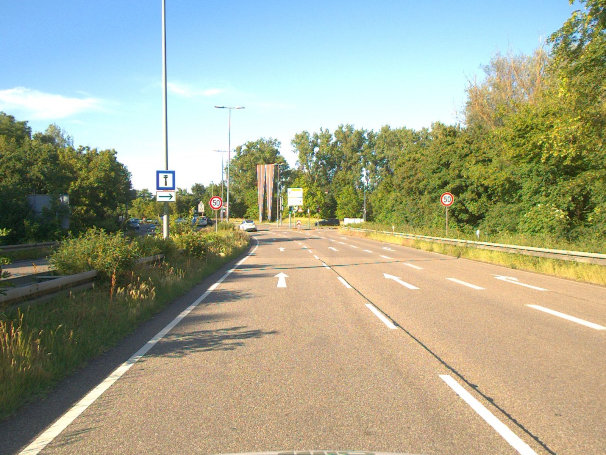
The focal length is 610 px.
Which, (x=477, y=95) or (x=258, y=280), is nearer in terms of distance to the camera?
(x=258, y=280)

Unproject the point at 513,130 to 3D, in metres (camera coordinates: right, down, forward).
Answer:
(11.16, -4.92, 32.67)

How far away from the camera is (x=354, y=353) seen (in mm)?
7474

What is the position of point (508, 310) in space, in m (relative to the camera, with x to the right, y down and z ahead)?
(3.88, 1.49, 11.62)

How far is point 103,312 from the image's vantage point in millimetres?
8620

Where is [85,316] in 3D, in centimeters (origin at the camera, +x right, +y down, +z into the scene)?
(-287, 111, 804)

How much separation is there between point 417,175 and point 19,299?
1915 inches

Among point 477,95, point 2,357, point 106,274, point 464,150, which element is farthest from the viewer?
point 477,95

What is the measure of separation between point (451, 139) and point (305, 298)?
38466 mm

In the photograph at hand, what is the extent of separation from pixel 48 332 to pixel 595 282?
1493cm

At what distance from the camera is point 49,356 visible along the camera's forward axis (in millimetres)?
6214

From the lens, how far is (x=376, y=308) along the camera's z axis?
1156 cm

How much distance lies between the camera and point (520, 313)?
11094 millimetres

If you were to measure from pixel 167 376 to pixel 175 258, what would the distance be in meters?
10.9

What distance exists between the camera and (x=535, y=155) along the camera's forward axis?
32066mm

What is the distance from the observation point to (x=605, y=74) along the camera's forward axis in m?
23.2

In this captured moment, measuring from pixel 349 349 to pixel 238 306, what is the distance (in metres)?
4.32

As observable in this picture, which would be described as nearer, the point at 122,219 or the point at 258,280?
the point at 258,280

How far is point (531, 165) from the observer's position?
103ft

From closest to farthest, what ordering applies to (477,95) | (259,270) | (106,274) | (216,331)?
(216,331)
(106,274)
(259,270)
(477,95)

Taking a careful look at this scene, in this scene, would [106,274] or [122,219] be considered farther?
[122,219]

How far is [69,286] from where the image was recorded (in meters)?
9.16

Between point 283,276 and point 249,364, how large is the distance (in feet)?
38.0
